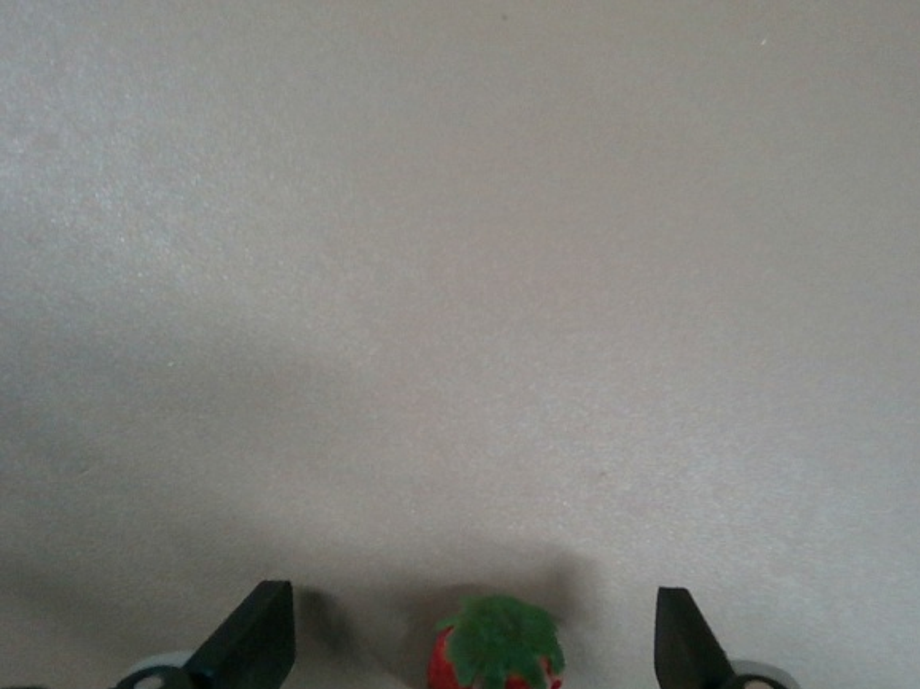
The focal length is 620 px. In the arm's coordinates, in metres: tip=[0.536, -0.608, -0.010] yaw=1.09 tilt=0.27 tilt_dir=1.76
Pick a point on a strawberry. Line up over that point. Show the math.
Strawberry: pixel (497, 664)
Going straight down, the gripper lands at: (475, 621)
Offset right in the picture ≈ 0.000 m
Offset up in the picture ≈ -0.001 m
Picture right, in the arm's axes = (cos(yaw), sin(yaw)) = (cos(1.09), sin(1.09)) = (0.462, 0.887)
Picture up, in the arm's axes = (-sin(yaw), cos(yaw)) = (-0.887, 0.462)
Move = offset right · picture right + offset up · picture up = 0.000 · (0.462, 0.887) + (-0.001) · (-0.887, 0.462) = (0.001, 0.000) m
Goal = tip + move = (0.536, -0.608) + (0.001, 0.000) = (0.537, -0.608) m
Distance to move = √(0.001² + 0.000²) = 0.001 m
Lined up before moving (within 0.02 m)? 0.001 < 0.02, so yes
